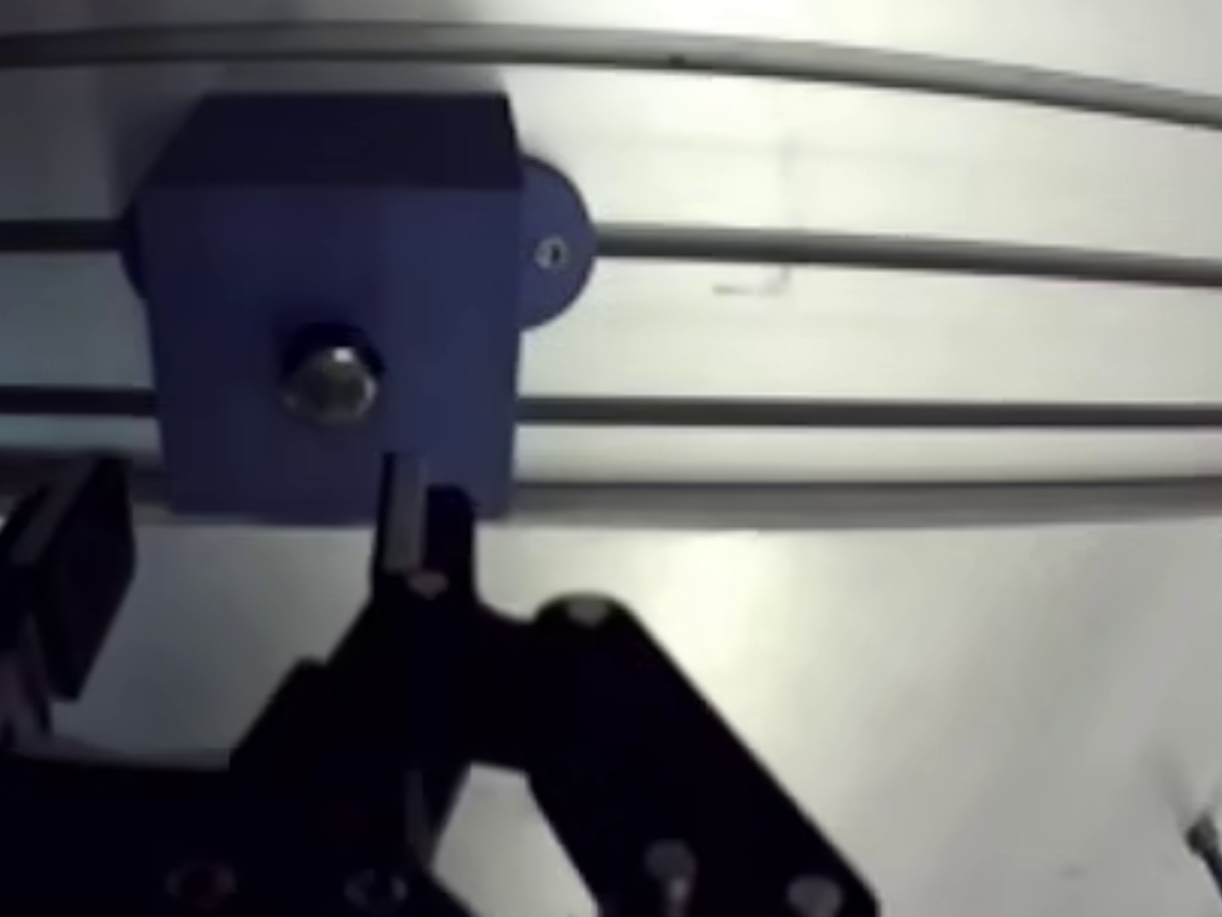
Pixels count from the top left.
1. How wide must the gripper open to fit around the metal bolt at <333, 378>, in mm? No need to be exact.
19 millimetres
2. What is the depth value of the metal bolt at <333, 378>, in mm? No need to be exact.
224 millimetres
